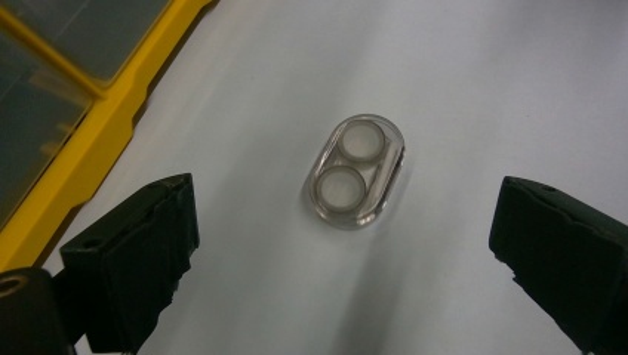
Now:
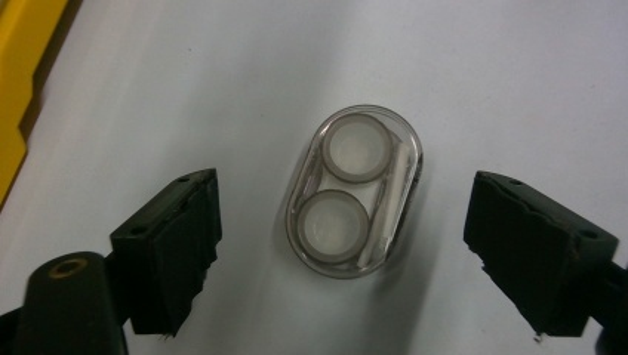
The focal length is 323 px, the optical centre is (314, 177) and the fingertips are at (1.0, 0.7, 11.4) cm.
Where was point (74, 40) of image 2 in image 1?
[177, 66]
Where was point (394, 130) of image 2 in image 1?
[388, 134]
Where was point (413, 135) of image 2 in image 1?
[400, 137]
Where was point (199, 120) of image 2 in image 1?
[256, 119]
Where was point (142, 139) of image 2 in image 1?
[215, 131]
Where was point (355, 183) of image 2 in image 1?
[358, 163]
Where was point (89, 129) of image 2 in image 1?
[177, 124]
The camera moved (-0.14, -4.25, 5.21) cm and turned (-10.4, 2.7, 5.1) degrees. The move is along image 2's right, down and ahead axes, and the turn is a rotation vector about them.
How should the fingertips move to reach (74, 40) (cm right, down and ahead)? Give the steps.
In image 1: (177, 66)
Lens distortion: small
Without the rotation = (177, 66) rotated by (10.4, -2.7, -5.1) degrees = (133, 7)
Parallax in x = 133 - 74 = 59 px
Pixels from centre = 133 - 314 = -181 px
Depth = (focal length × move right - pixels from centre × move ahead) / parallax = (323 × (-0.14) - (-181) × 5.21) / 59 = (-45.22 - (-943.01)) / 59 = 897.79 / 59 = 15.2 cm
Right of the camera ≈ -11.4 cm
Down from the camera ≈ -6.6 cm
From the fingertips = (right, down, depth) - fingertips = (-11.4, -6.6, 15.2) - (1.0, 0.7, 11.4) = (-12.4, -7.3, 3.8) cm
If I closed now, would that point be between the fingertips? no
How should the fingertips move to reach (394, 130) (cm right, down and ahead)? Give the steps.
In image 1: (388, 134)
Lens distortion: small
Without the rotation = (388, 134) rotated by (10.4, -2.7, -5.1) degrees = (368, 67)
Parallax in y = 67 - 130 = -63 px
Pixels from centre = 67 - 177 = -110 px
Depth = (focal length × move down - pixels from centre × move ahead) / parallax = (323 × (-4.25) - (-110) × 5.21) / (-63) = (-1372.75 - (-573.1)) / (-63) = -799.65 / (-63) = 12.7 cm
Right of the camera = (x - centre x) × depth / focal length = (394 - 314) × 12.7 / 323 = 3.1 cm
Down from the camera = (y - centre y) × depth / focal length = (130 - 177) × 12.7 / 323 = -1.8 cm
From the fingertips = (right, down, depth) - fingertips = (3.1, -1.8, 12.7) - (1.0, 0.7, 11.4) = (2.1, -2.5, 1.3) cm
If I closed now, would that point be between the fingertips? no
